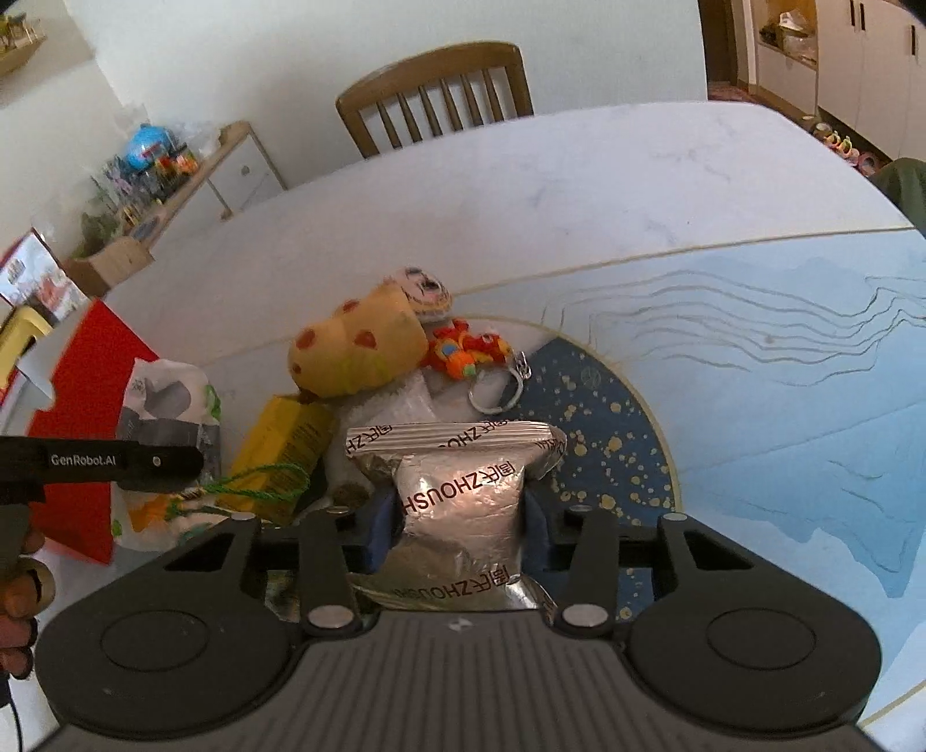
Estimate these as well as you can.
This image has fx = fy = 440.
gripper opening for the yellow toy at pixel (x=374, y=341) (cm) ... 4.6
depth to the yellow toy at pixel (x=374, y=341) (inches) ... 8.5
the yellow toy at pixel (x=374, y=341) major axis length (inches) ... 2.9
